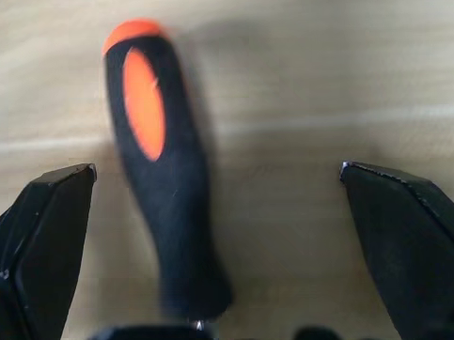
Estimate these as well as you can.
The orange-and-black handle seen at 163,154 is approximately 22 millimetres in width.
Along its longest axis, the orange-and-black handle seen at 163,154 measures 84 millimetres.
The camera depth at the orange-and-black handle seen at 163,154 is 96 millimetres.
